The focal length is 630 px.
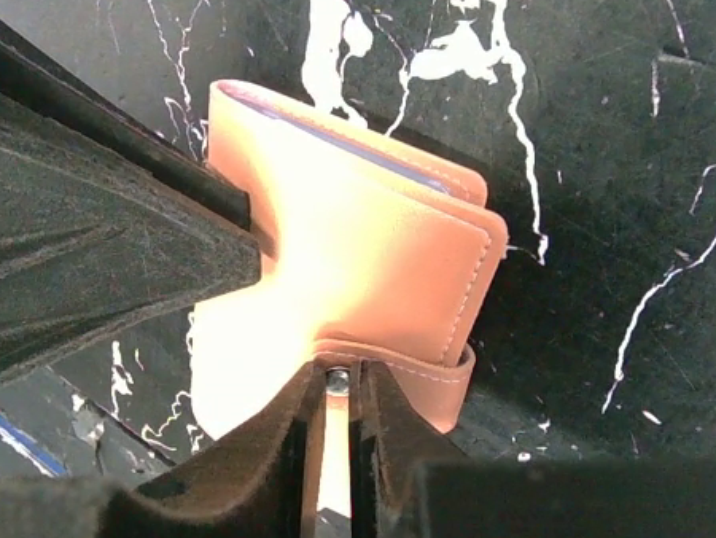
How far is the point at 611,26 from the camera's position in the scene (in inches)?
4.45

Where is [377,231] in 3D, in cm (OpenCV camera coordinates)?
(0.4, -0.8, 13.7)

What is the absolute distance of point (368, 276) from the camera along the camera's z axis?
14.2 centimetres

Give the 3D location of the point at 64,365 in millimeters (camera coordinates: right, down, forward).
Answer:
(-127, 42, 270)

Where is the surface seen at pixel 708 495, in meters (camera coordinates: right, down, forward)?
(0.019, 0.012, 0.032)

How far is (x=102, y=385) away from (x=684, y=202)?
22.9 centimetres

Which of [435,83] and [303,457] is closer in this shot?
[303,457]

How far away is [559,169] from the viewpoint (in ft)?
0.419

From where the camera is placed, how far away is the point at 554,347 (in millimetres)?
143

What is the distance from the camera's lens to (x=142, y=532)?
4.2 cm

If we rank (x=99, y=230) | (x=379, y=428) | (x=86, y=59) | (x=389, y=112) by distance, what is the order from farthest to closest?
(x=86, y=59) > (x=389, y=112) > (x=99, y=230) > (x=379, y=428)

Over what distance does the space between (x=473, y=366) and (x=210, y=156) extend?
0.084 metres

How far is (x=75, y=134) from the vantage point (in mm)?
113

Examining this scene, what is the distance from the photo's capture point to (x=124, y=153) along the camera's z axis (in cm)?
13.5

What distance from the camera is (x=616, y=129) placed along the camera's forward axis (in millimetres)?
119

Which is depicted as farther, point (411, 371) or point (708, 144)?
point (411, 371)

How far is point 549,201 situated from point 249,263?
6.7 centimetres

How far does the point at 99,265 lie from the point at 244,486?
7.0cm

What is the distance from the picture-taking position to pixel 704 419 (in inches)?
5.16

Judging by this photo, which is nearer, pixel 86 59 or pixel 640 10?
pixel 640 10

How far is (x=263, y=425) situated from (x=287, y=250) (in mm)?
59

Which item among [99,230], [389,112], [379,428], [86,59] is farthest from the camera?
[86,59]

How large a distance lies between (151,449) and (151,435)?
0.013 metres
